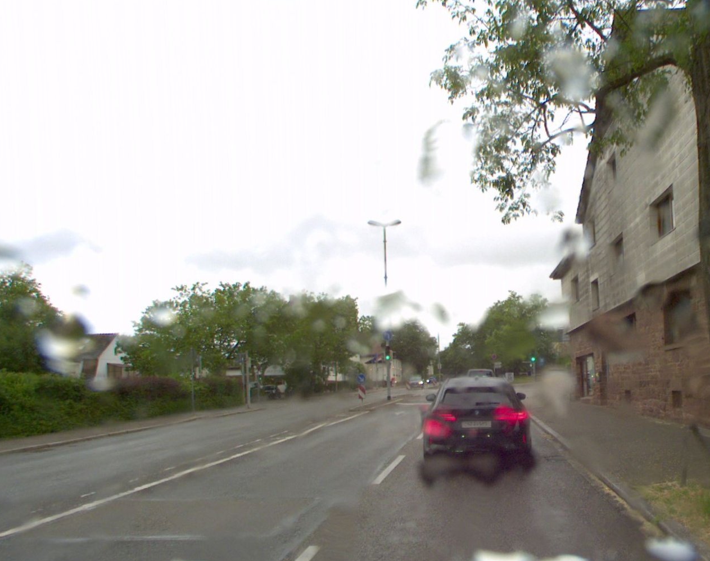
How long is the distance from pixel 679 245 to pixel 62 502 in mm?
12287

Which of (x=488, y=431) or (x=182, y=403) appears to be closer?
(x=488, y=431)

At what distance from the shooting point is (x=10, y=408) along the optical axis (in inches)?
769

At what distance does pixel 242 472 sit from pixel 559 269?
19.4 metres

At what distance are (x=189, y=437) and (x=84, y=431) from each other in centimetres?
717

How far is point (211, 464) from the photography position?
10076 mm

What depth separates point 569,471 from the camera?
25.1 ft

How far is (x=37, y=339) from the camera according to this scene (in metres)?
43.8

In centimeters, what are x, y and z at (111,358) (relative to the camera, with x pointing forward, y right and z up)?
(7191, -2770, -969)

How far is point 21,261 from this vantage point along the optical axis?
65.1 metres

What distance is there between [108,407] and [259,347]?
33.5 metres

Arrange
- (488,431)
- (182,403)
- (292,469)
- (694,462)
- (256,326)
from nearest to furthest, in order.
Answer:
1. (694,462)
2. (488,431)
3. (292,469)
4. (182,403)
5. (256,326)

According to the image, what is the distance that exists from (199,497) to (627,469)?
589 centimetres

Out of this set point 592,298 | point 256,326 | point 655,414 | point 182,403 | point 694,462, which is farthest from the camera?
point 256,326

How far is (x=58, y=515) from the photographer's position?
22.1 feet

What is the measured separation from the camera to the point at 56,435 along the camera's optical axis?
65.6 feet

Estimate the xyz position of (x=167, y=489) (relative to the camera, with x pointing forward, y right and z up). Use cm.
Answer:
(802, -253, -291)

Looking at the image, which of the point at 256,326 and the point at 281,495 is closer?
the point at 281,495

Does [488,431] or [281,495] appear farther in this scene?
[488,431]

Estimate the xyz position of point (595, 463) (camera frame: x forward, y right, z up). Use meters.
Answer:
(7.78, 3.81, -2.82)

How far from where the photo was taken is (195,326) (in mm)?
55958

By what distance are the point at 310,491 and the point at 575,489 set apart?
11.6ft

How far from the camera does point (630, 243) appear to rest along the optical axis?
49.7 ft
